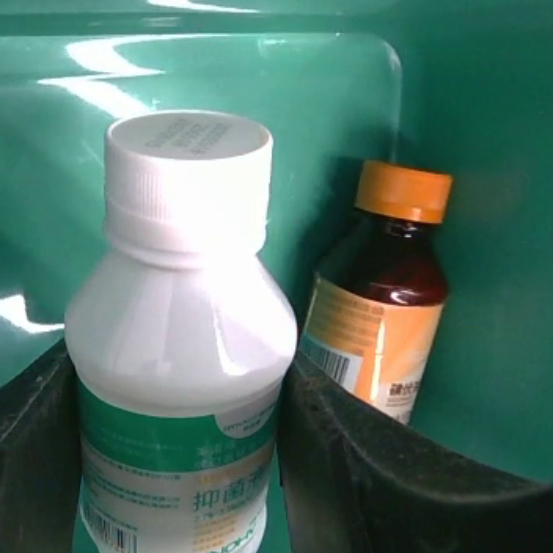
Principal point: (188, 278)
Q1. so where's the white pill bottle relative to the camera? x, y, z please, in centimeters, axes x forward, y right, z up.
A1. (10.6, -0.1, -0.7)

